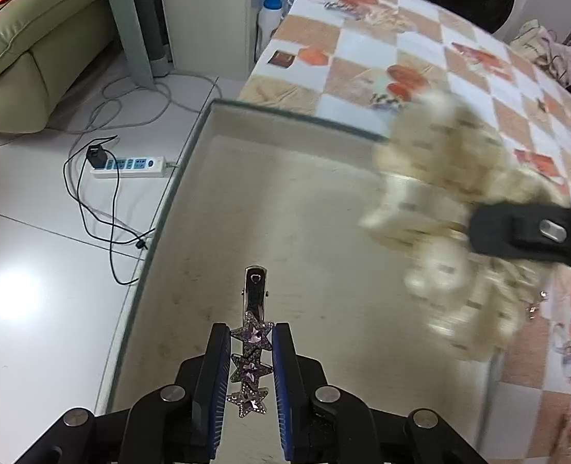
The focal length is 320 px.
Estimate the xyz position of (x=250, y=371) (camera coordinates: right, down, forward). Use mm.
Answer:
(-14, 57, 122)

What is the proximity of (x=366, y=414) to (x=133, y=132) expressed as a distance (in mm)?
1007

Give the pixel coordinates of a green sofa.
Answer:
(6,49)

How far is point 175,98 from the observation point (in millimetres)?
941

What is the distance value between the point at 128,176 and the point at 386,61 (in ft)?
2.470

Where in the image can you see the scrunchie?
(444, 188)

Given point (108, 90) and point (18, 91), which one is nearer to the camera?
point (18, 91)

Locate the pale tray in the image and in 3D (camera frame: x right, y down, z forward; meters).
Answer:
[300,209], at (0.010, -0.015, 0.207)

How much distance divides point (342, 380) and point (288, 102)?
0.209m

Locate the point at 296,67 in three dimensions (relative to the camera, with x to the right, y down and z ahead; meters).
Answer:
(0.013, -0.152, 0.267)

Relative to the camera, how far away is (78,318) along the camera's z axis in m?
0.656

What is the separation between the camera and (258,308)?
12.8cm

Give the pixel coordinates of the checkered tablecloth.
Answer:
[429, 49]

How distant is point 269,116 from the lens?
7.87 inches

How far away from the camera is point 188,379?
0.266 feet

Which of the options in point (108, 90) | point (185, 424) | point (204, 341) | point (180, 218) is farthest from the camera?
point (108, 90)

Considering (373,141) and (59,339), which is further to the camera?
(59,339)

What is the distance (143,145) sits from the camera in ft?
2.823

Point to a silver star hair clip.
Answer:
[251,353]

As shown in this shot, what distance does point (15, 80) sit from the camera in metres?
0.492

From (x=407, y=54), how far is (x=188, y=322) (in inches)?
13.78

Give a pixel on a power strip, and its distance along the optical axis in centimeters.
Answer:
(130, 166), 80.2 centimeters

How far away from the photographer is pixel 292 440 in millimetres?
63
